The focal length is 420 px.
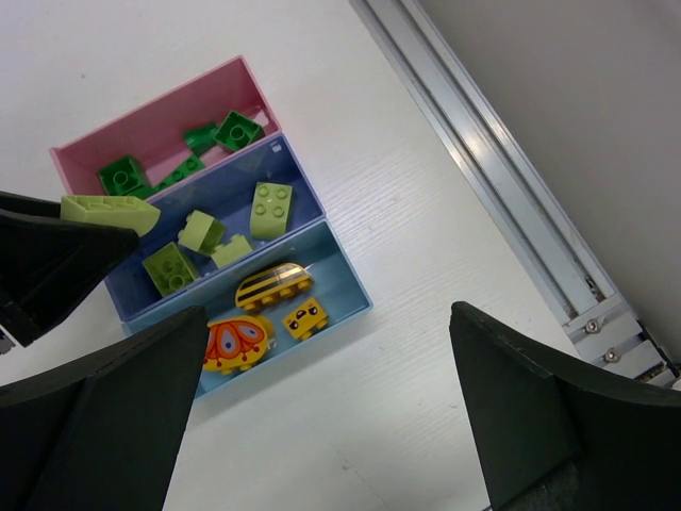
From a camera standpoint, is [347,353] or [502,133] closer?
[347,353]

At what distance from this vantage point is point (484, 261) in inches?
14.63

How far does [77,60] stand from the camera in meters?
0.41

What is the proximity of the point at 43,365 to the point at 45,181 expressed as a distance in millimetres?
171

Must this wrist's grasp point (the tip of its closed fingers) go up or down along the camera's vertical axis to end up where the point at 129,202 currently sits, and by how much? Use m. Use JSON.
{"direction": "up", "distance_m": 0.056}

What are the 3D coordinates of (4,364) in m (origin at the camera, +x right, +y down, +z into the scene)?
(-0.303, 0.095, 0.373)

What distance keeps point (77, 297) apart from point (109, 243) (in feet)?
0.12

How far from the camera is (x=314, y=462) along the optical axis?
353 mm

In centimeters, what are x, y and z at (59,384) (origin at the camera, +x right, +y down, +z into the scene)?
(-5.4, 2.4, 8.0)

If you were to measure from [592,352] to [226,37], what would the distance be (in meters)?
0.46

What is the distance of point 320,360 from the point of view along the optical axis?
0.36m

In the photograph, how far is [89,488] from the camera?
81 millimetres

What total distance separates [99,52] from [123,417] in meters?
0.44

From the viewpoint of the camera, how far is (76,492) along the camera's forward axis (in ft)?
0.25

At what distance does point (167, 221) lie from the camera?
35.4 centimetres

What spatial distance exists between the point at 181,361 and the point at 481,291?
0.973ft

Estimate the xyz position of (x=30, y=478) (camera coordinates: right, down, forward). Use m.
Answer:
(-0.050, 0.035, 0.066)

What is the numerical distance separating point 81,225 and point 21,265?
0.114ft

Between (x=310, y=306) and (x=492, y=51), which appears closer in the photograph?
(x=310, y=306)

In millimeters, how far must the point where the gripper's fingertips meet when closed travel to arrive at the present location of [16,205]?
207

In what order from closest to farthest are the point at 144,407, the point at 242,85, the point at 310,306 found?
the point at 144,407 → the point at 310,306 → the point at 242,85

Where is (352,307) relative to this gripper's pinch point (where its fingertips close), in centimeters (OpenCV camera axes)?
(1.4, 2.3, 21.5)

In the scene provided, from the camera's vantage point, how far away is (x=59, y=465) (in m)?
0.07

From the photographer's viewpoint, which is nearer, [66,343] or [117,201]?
[117,201]

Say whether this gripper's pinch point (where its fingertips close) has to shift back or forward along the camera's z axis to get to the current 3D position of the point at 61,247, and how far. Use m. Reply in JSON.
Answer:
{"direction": "forward", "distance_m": 0.074}

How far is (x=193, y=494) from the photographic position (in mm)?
353

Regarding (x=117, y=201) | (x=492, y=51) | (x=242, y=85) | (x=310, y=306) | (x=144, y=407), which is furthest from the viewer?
(x=492, y=51)
